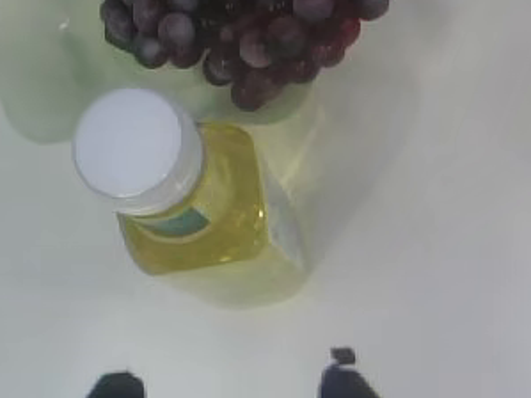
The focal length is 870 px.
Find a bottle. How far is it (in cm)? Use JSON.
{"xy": [205, 217], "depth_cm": 32.3}
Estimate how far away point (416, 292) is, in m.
0.45
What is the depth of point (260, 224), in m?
0.35
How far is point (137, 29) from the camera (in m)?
0.46
